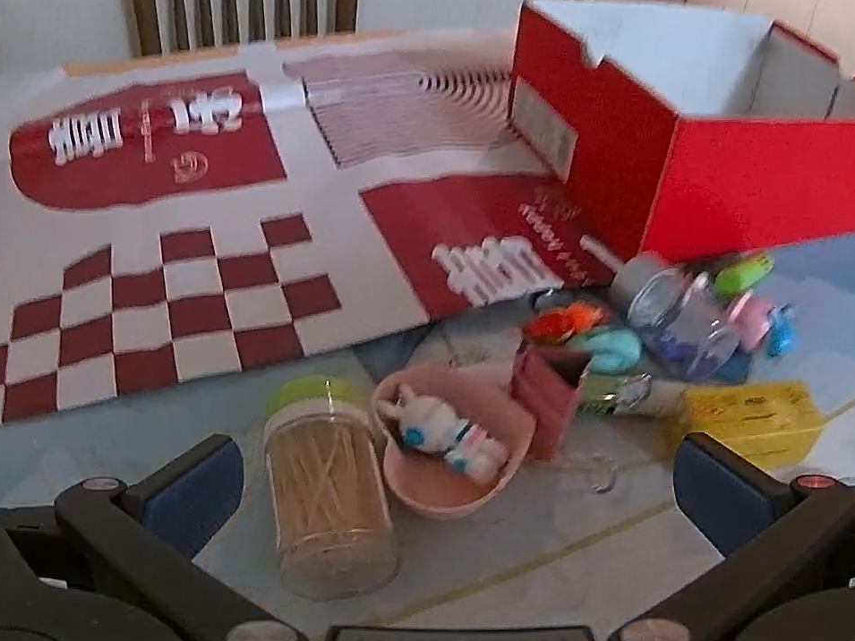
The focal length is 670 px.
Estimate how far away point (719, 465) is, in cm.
11.7
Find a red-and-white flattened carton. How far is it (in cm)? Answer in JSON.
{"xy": [109, 222], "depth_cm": 40.0}
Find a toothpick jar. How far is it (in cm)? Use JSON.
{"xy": [333, 491], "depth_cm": 23.6}
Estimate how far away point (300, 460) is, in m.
0.24
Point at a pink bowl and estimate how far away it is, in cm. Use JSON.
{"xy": [458, 477], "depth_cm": 27.2}
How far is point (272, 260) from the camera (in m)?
0.39
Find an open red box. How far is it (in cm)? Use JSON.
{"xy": [727, 150], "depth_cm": 36.6}
